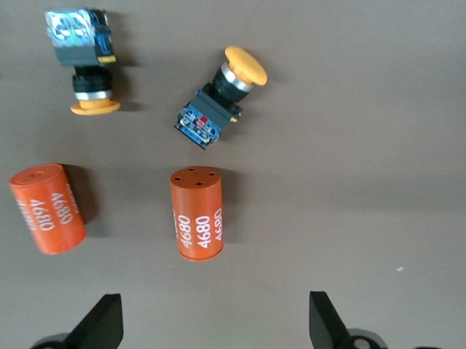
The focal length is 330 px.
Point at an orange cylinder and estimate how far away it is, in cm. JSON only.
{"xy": [41, 188], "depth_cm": 29.7}
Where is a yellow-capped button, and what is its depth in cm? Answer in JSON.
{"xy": [243, 63], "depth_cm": 23.5}
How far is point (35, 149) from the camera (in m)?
0.32
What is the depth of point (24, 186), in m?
0.29
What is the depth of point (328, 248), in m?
0.34
